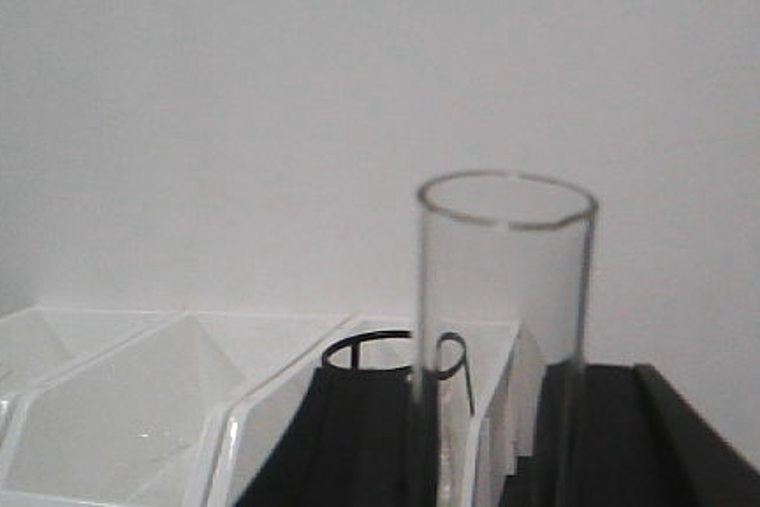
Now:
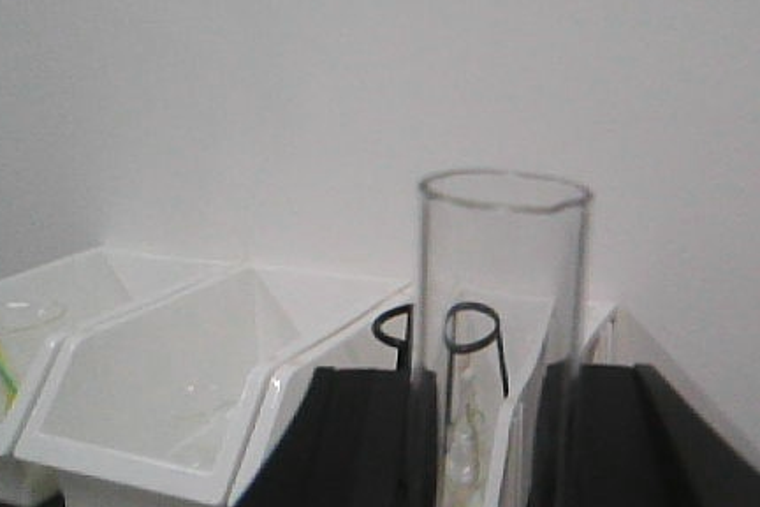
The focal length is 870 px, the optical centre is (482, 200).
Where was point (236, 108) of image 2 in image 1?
[170, 162]
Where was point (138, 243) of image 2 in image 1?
[75, 300]
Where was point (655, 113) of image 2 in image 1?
[566, 147]
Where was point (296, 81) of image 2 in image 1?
[228, 134]
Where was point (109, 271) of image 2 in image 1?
[47, 329]
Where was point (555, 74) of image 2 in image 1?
[473, 116]
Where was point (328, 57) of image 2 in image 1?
[258, 110]
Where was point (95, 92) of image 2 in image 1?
[25, 154]
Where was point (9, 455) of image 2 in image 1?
out of view
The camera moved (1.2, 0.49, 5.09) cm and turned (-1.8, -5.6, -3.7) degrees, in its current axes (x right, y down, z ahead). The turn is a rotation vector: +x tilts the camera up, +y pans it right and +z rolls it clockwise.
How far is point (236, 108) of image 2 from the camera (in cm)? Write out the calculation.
Match in image 1: (170, 162)
Lens distortion: small
With the camera's turn undone = (170, 162) rotated by (1.8, 5.6, 3.7) degrees = (266, 119)
Parallax in x = 266 - 236 = 30 px
Pixels from centre = 266 - 482 = -216 px
Depth = (focal length × move right - pixels from centre × move ahead) / parallax = (870 × 1.2 - (-216) × 5.09) / 30 = (1044 - (-1099.44)) / 30 = 2143.44 / 30 = 71.4 cm
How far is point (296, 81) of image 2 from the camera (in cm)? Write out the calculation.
Match in image 1: (228, 134)
Lens distortion: small
With the camera's turn undone = (228, 134) rotated by (1.8, 5.6, 3.7) degrees = (323, 95)
Parallax in x = 323 - 296 = 27 px
Pixels from centre = 323 - 482 = -159 px
Depth = (focal length × move right - pixels from centre × move ahead) / parallax = (870 × 1.2 - (-159) × 5.09) / 27 = (1044 - (-809.31)) / 27 = 1853.31 / 27 = 68.6 cm
